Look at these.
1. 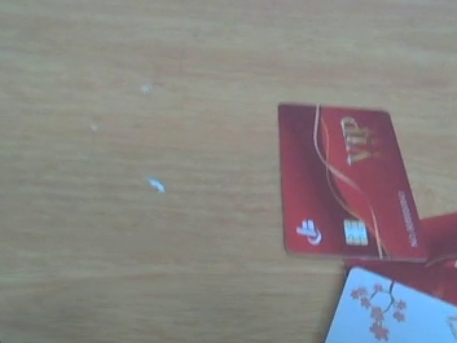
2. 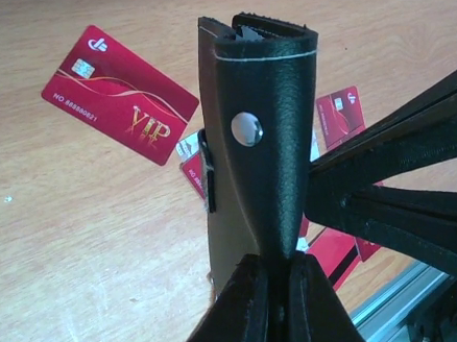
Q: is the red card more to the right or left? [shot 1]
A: Right
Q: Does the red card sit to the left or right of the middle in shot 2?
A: Left
